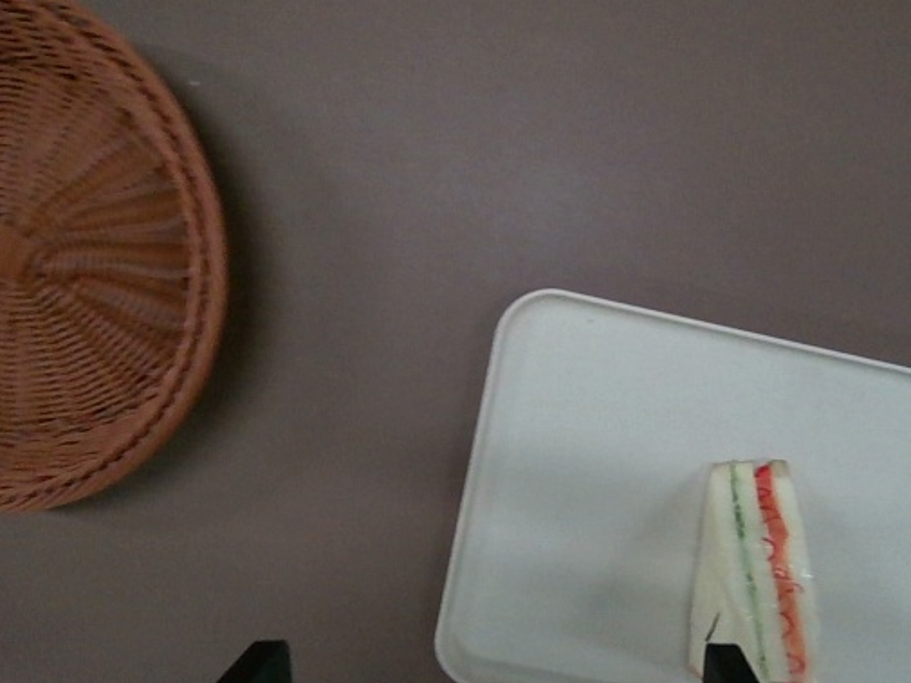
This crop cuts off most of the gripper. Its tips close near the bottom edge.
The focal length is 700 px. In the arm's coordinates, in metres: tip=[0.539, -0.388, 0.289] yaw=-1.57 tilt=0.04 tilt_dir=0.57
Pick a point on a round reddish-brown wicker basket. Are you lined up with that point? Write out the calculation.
Round reddish-brown wicker basket: at (100, 236)
Spot straight below the gripper: (542, 450)
Error right in the picture: about -0.261 m
Error up in the picture: about 0.131 m
Picture right, in the arm's axes = (cos(yaw), sin(yaw)) = (cos(-1.57), sin(-1.57)) = (0.001, -1.000)
Picture up, in the arm's axes = (-sin(yaw), cos(yaw)) = (1.000, 0.001)
Move = error right * picture right + error up * picture up = -0.261 * (0.001, -1.000) + 0.131 * (1.000, 0.001) = (0.131, 0.261) m
Target = tip + move = (0.539, -0.388) + (0.131, 0.261) = (0.670, -0.127) m
Length of the move = sqrt(0.131^2 + 0.261^2) = 0.292 m
Lined up (within 0.02 m)? 0.292 >= 0.02, so no
